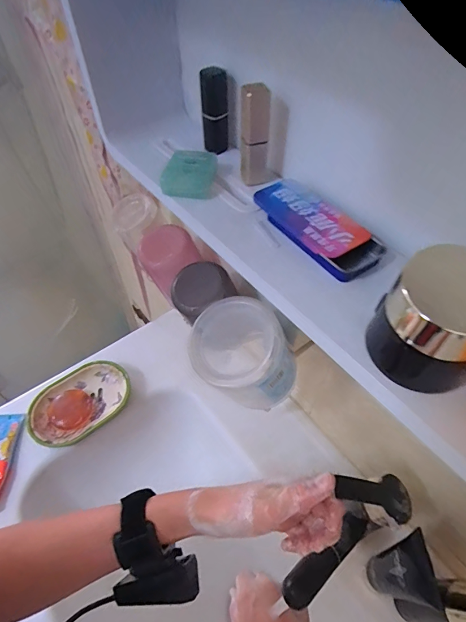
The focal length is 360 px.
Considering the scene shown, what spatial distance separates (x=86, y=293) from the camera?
4.006 feet

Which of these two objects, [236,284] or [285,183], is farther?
[236,284]

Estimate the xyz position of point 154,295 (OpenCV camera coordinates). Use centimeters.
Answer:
(-24.9, -4.9, 115.2)

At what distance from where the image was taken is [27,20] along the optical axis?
58.6cm

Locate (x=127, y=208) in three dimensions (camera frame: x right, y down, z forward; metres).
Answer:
(-0.130, -0.126, 0.445)

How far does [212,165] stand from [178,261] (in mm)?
110

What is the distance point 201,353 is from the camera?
31.5 centimetres

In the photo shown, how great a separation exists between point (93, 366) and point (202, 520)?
368 mm

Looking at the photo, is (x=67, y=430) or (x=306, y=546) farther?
(x=67, y=430)

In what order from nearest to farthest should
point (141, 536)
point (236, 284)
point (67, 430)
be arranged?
point (141, 536), point (236, 284), point (67, 430)

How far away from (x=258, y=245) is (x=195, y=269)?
10.5 cm

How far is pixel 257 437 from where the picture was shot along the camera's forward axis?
1.868ft

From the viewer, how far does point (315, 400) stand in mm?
529

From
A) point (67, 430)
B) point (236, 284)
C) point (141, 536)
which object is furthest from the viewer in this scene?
point (67, 430)

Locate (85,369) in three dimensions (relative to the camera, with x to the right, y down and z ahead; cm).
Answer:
(-24.1, 9.5, 59.2)

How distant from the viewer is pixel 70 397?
56.7cm

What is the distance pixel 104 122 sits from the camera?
13.96 inches

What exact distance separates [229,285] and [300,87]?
181mm

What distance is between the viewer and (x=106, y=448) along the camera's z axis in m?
0.571

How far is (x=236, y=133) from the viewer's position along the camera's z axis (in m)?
0.352

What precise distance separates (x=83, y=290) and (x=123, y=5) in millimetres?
998

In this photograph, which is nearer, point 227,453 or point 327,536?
point 327,536

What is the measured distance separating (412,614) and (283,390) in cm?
29.6
